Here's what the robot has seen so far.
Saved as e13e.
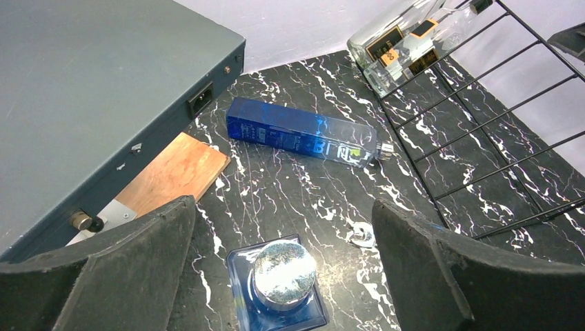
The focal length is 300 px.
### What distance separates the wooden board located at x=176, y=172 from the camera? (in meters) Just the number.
0.521

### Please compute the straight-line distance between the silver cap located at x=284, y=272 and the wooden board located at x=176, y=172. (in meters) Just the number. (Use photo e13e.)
0.416

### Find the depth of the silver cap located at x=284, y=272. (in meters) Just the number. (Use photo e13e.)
0.156

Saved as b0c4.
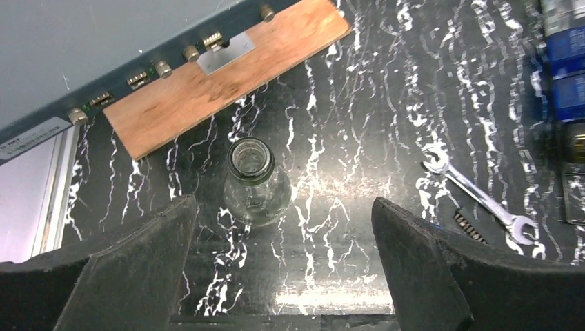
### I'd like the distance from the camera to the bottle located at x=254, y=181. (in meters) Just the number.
0.191

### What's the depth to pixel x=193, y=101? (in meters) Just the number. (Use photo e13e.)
0.248

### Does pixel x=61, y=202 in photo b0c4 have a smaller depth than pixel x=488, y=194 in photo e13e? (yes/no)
yes

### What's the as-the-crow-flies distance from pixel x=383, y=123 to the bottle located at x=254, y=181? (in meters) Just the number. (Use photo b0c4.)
0.388

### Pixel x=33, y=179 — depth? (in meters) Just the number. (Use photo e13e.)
0.184

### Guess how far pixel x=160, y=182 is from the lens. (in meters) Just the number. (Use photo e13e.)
0.509

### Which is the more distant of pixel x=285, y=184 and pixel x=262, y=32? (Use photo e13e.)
pixel x=262, y=32

